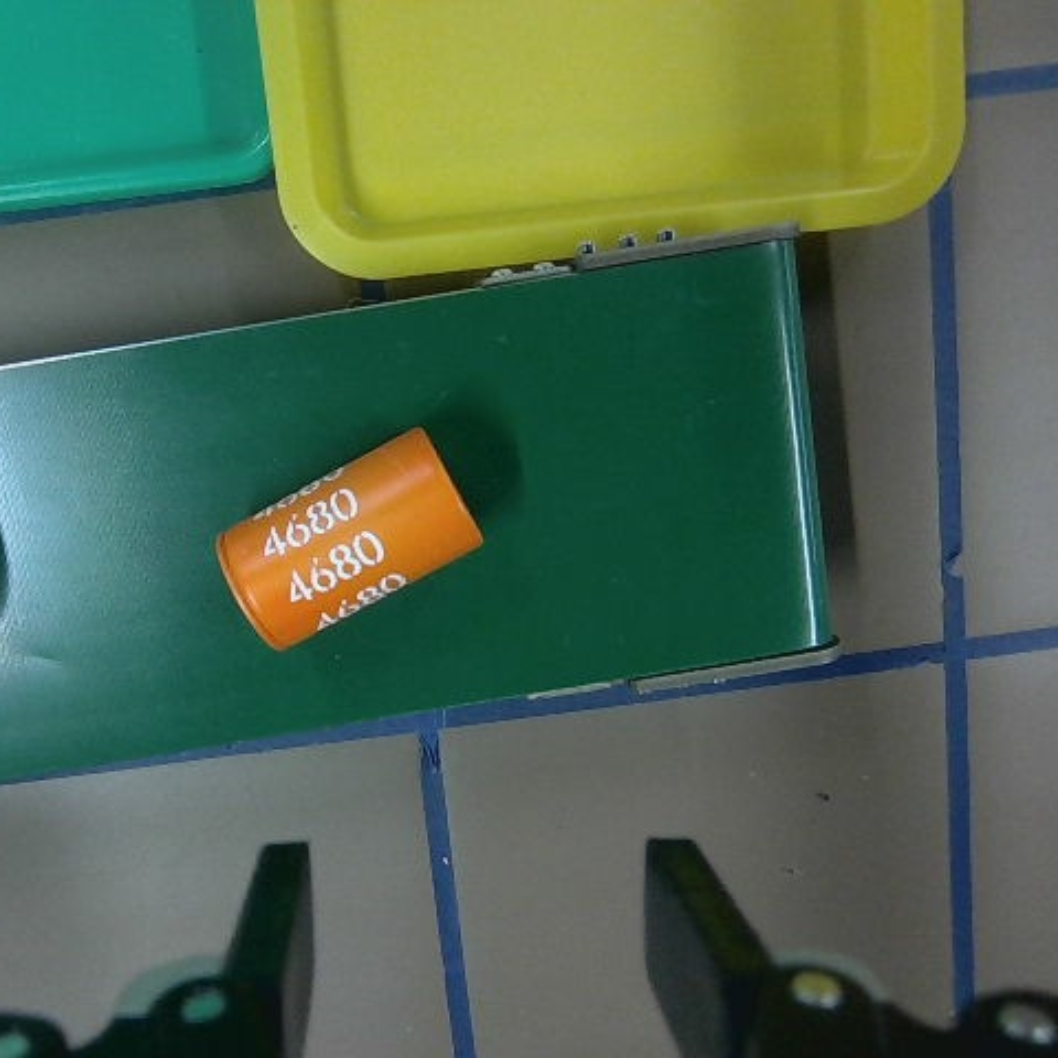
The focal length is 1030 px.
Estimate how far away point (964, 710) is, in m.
0.467
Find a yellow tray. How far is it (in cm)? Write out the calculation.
Pixel: (457, 133)
Endpoints: (274, 138), (959, 138)
Size in pixels = 959 − 274 = 685 px
True size ≈ 26.3 cm
Depth = focal length × true size ÷ size in pixels = 1030 × 26.3 ÷ 685 = 39.5 cm
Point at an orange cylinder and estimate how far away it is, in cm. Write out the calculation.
Pixel: (380, 523)
Endpoints: (239, 599), (452, 483)
Size in pixels = √((452 − 239)² + (599 − 483)²) = 243 px
True size ≈ 8.1 cm
Depth = focal length × true size ÷ size in pixels = 1030 × 8.1 ÷ 243 = 34.3 cm
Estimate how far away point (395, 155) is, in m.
0.418
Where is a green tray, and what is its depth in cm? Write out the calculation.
Pixel: (613, 413)
Endpoints: (212, 333), (272, 734)
Size in pixels = √((272 − 212)² + (734 − 333)²) = 405 px
True size ≈ 14.9 cm
Depth = focal length × true size ÷ size in pixels = 1030 × 14.9 ÷ 405 = 37.9 cm
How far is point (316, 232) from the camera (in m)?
0.394
